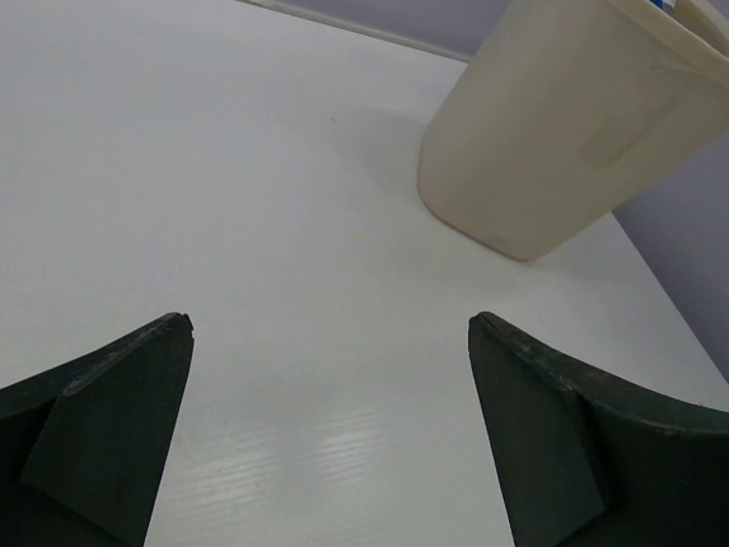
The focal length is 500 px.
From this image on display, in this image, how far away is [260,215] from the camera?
42.0 centimetres

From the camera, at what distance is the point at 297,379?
352 millimetres

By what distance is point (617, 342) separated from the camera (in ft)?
1.861

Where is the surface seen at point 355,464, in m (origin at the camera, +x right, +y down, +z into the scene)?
(-0.006, 0.130, 0.338)

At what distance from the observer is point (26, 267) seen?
0.305m

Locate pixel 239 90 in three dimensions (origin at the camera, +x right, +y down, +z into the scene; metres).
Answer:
(-0.126, -0.185, 0.497)

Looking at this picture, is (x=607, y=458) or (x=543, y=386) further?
(x=543, y=386)

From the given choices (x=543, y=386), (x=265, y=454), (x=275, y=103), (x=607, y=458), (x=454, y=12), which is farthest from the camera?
(x=454, y=12)

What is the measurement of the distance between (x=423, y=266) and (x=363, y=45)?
1.197 ft

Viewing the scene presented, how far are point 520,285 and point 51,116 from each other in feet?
1.518

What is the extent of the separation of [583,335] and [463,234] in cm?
16.9

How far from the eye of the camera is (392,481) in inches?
13.56

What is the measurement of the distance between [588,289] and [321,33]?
463mm

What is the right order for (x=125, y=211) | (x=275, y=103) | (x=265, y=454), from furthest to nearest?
1. (x=275, y=103)
2. (x=125, y=211)
3. (x=265, y=454)

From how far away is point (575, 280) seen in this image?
1.959ft

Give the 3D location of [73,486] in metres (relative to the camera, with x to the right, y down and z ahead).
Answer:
(-0.051, 0.037, 0.085)

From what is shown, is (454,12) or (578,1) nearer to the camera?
(578,1)

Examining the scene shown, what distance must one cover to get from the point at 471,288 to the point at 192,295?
272 mm

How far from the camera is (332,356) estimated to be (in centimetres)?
37.7

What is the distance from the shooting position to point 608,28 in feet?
1.211

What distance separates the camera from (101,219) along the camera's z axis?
34.7 centimetres

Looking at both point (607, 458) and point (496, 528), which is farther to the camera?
point (496, 528)

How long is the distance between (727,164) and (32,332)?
0.813 m
